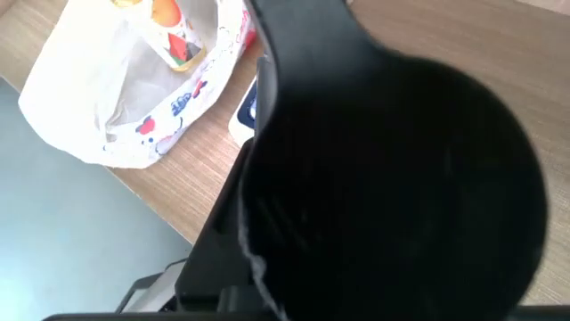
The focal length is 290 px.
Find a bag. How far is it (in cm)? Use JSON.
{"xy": [109, 106], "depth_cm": 42.5}
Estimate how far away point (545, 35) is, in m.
0.336
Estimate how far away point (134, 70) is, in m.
0.443
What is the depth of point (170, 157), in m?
0.382
